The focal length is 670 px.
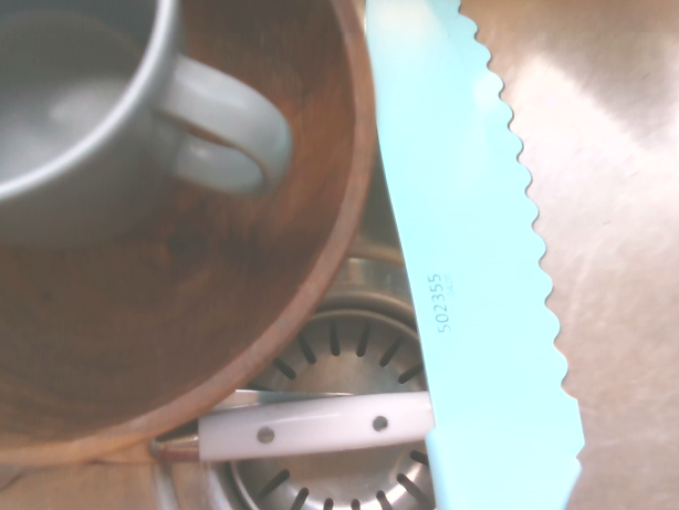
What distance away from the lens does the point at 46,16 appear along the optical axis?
207mm

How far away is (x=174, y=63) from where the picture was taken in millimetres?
147

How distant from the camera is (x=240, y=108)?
0.487ft

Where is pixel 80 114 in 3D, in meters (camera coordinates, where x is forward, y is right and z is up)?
(0.218, -0.083, 0.045)

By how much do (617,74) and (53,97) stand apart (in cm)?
19.8

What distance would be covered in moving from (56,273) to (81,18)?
0.081 metres

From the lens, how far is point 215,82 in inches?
5.80

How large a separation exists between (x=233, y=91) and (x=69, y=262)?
0.106 meters

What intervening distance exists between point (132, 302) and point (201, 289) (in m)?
0.023

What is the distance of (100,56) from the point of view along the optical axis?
0.214 m

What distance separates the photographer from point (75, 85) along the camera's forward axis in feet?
0.714

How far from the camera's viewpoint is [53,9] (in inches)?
8.14

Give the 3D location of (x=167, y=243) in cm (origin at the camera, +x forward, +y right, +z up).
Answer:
(22.4, -5.7, 0.4)

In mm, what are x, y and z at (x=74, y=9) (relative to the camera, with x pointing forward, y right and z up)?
(207, -81, 75)

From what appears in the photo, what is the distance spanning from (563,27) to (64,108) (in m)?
0.183

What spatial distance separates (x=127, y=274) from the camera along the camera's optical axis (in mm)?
221

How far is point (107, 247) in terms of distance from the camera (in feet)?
0.731
